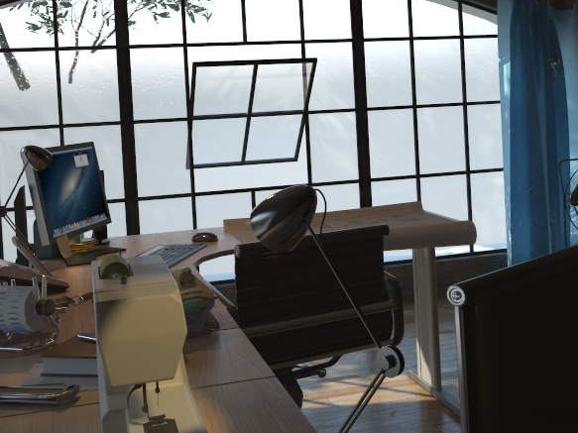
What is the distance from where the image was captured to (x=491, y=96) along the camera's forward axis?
15.8 meters

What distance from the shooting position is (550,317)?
120 centimetres

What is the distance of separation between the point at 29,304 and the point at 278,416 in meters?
0.74

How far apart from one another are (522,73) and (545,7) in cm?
44

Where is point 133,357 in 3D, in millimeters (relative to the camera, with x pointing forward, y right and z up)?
(1200, -202, -182)

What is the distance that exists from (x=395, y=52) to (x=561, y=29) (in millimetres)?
12251

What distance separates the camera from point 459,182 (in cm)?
1495

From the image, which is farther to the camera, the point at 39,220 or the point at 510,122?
the point at 510,122

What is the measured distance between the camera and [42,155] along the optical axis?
276 centimetres

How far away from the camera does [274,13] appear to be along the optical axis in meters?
18.7

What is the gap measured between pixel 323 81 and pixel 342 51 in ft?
2.56

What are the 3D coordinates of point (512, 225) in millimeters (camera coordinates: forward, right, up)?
(5255, 1352, -58)

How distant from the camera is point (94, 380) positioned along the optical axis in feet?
5.64

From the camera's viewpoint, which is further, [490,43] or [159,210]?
[159,210]

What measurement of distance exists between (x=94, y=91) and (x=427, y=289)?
1693 centimetres

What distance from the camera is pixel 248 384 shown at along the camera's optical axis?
64.2 inches

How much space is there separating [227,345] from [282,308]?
2.13 feet

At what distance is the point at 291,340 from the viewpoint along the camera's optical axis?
2533mm

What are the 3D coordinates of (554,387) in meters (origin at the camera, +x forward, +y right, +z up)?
(1.21, 0.37, -0.24)

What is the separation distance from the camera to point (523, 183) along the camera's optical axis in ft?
17.2

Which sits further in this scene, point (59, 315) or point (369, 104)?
point (369, 104)

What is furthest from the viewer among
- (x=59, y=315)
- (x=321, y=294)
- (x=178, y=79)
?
(x=178, y=79)

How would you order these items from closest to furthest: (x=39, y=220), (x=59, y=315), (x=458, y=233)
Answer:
(x=59, y=315) → (x=39, y=220) → (x=458, y=233)
